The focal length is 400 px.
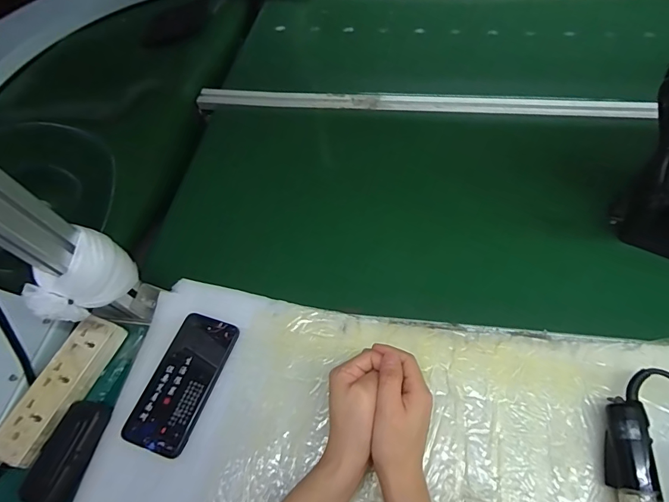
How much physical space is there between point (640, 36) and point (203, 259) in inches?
38.31

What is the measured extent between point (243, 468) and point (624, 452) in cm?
40.2

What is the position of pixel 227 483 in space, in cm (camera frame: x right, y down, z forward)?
(-11.5, 25.3, 46.4)

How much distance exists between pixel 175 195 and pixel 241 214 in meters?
0.113

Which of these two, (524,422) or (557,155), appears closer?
(524,422)

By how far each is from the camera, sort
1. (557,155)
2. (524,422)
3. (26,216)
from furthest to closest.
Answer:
(557,155) → (524,422) → (26,216)

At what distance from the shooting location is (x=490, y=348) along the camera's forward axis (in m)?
0.486

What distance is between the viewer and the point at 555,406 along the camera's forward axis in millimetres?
446

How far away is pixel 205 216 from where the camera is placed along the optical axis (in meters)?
0.712

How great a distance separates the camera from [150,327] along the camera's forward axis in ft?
1.853

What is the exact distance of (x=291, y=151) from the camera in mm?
751

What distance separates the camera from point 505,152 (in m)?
0.739

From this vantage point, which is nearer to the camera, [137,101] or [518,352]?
[518,352]

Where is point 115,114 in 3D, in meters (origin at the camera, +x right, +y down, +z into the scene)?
(-0.443, -0.281, 0.852)

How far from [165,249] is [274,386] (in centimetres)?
31.6

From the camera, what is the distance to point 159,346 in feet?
1.778

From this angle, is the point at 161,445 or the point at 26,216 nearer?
the point at 26,216

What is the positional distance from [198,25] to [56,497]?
96.1cm

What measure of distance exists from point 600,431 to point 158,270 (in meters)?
0.646

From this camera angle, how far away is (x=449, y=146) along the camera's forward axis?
76.0 cm

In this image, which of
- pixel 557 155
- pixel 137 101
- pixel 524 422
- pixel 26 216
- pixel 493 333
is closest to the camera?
pixel 26 216

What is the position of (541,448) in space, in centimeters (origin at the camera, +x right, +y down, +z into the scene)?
(22.6, 21.4, 42.8)

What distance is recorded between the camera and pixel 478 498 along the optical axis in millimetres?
419
